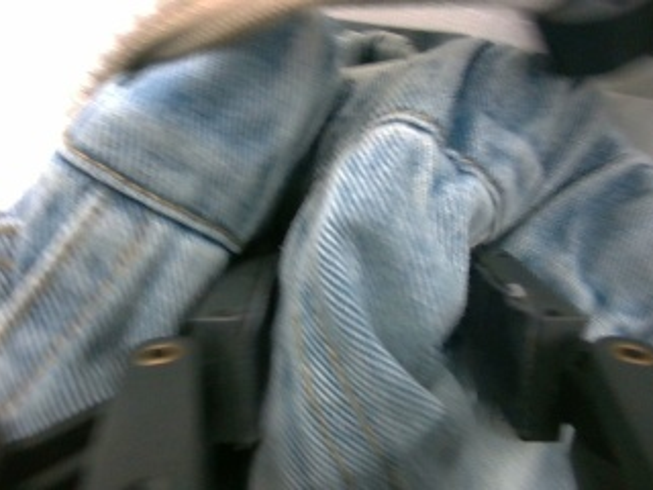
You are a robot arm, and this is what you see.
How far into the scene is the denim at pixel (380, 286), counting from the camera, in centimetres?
About 8.0 centimetres from the camera.
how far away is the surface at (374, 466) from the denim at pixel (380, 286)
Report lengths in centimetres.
Around 3.1 centimetres.
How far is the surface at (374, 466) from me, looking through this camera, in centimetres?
That's 7.6 centimetres.
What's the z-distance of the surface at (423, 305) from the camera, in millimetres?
That's 81 millimetres.
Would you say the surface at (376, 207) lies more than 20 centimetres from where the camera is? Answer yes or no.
No
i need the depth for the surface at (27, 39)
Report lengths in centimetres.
Looks like 22.4 centimetres.
